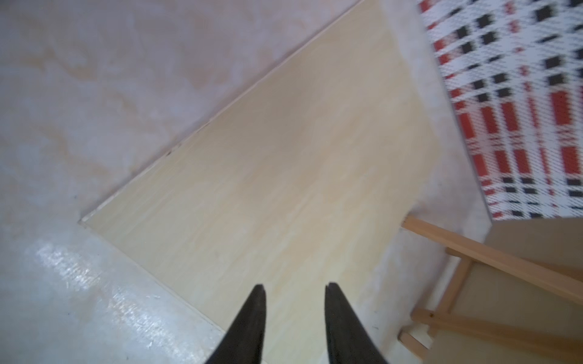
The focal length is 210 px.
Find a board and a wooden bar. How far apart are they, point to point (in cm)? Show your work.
Board: at (278, 200), depth ≈ 24.7 cm
Wooden bar: at (499, 261), depth ≈ 26.7 cm
Difference in the image plane ≈ 29.7 cm
Depth difference = 26.7 − 24.7 = 2.0 cm
Distance = √(difference in the image plane² + depth difference²) = √(29.7² + 2.0²) = 29.8 cm
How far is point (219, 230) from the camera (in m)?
0.215
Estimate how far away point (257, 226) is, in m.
0.234
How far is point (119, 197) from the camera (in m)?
0.177
